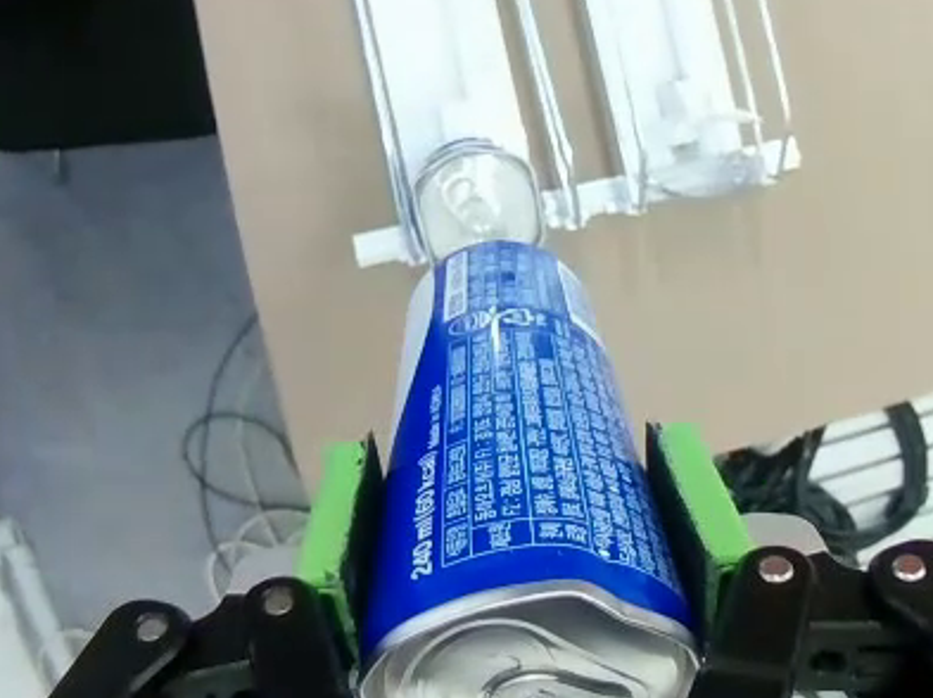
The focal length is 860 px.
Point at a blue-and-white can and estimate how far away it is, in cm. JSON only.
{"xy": [525, 635], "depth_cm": 10.1}
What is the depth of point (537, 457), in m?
0.12
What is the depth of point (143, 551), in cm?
139.3
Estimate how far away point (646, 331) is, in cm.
47.1
